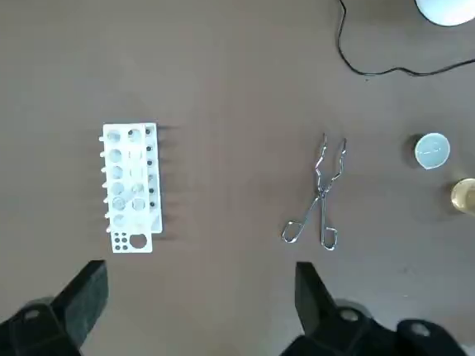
Along the gripper's pointing direction, how far is the fingertip plane from the test-tube rack @ (130, 188) in metres?
Answer: 0.383
Could you tell me how far to the left or right the test-tube rack @ (130, 188) is from the fingers in metres? Use signs: + is right.
Answer: -0.151
